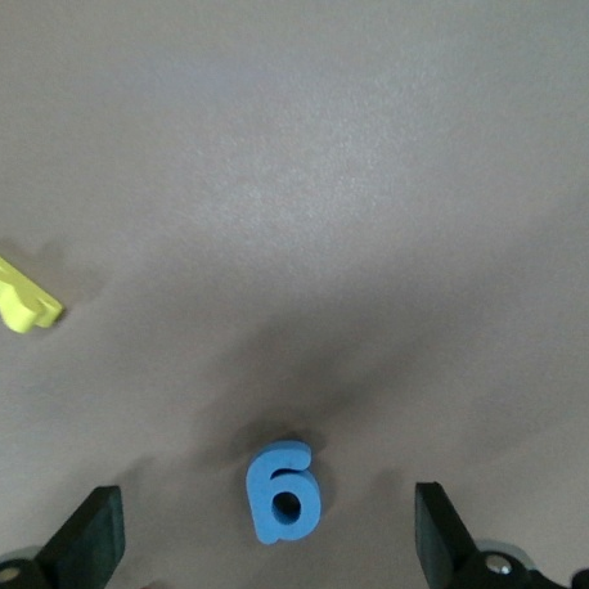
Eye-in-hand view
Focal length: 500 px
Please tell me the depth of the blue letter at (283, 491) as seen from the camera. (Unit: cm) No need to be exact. Roughly 17 centimeters
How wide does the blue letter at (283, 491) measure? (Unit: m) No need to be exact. Roughly 0.02 meters
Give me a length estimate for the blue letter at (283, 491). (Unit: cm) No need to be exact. Roughly 3 centimeters
